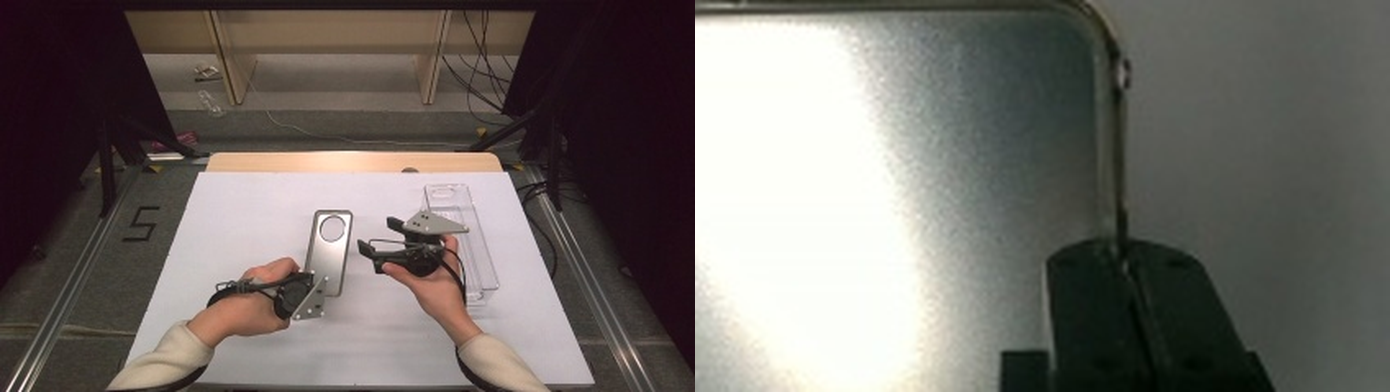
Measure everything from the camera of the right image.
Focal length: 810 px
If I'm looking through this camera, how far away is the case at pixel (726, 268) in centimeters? It's 11.2 cm away.
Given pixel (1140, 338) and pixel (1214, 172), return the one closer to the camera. Pixel (1140, 338) is closer to the camera.
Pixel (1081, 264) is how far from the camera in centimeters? Roughly 9.8 cm from the viewpoint.
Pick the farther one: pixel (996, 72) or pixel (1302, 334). That's pixel (1302, 334).
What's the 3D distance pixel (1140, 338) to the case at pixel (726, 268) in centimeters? 6.1 cm
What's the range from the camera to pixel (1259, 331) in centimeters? Roughly 15.4 cm from the viewpoint.
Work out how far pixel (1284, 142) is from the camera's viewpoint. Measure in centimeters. 15.8 cm from the camera.
